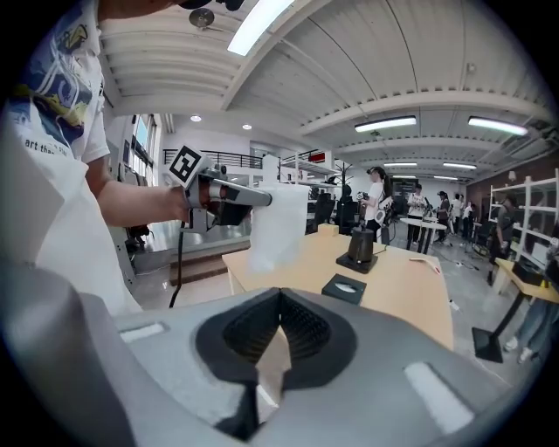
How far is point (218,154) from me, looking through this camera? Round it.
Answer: about 619 centimetres
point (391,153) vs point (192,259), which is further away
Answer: point (391,153)
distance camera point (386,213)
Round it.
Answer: about 155 centimetres
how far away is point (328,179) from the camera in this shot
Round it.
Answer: about 369 centimetres
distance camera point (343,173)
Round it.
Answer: about 213 centimetres
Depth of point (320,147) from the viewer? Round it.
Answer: about 361 centimetres
